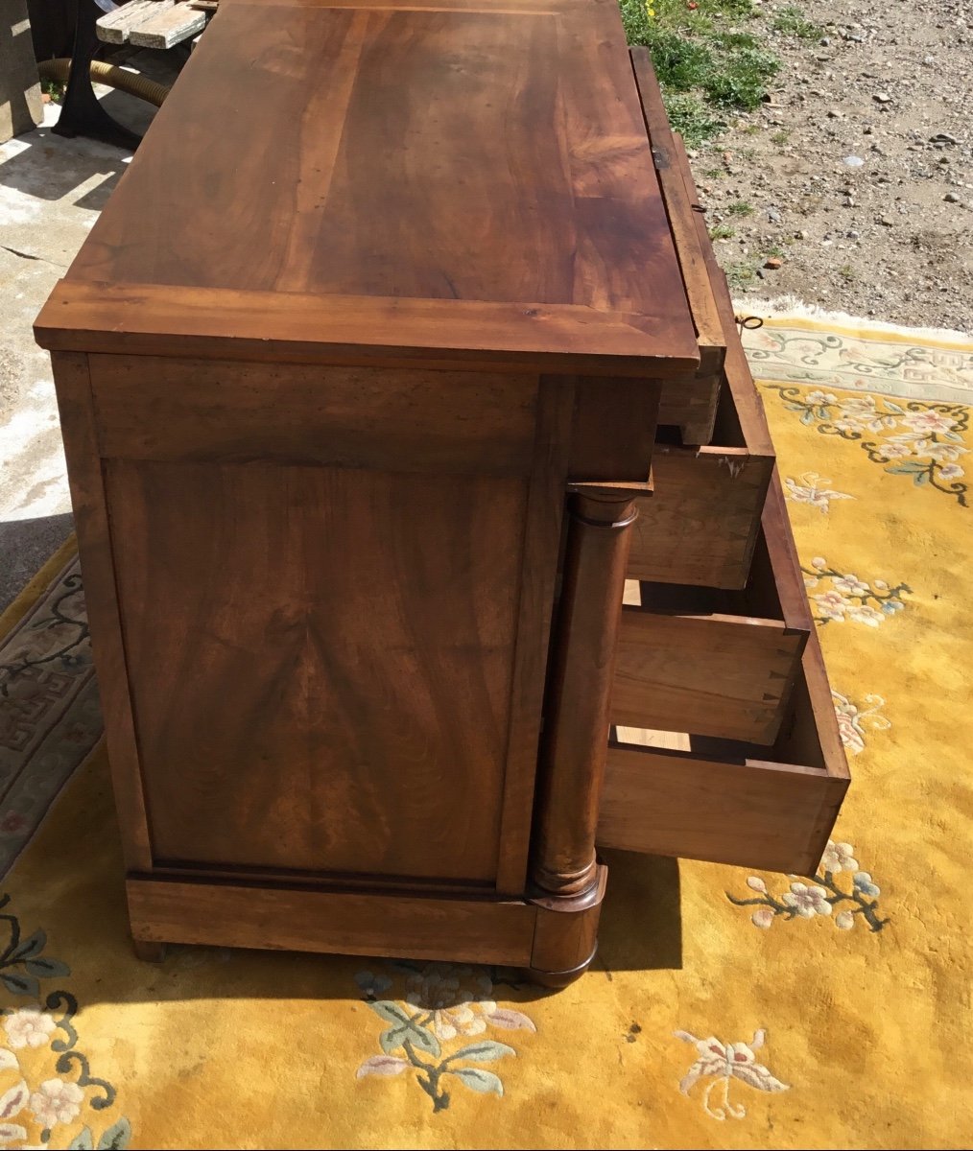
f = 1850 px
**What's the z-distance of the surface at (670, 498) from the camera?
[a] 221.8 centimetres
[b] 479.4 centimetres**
a

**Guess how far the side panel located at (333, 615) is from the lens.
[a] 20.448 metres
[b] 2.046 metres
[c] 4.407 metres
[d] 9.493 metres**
b

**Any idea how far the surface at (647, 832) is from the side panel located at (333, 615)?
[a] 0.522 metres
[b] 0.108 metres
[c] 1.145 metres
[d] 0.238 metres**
a

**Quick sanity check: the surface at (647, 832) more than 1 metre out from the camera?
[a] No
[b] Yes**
b

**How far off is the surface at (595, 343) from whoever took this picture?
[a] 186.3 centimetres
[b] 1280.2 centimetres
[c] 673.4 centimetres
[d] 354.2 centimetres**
a

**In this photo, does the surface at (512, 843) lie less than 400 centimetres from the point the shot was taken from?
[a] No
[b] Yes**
b

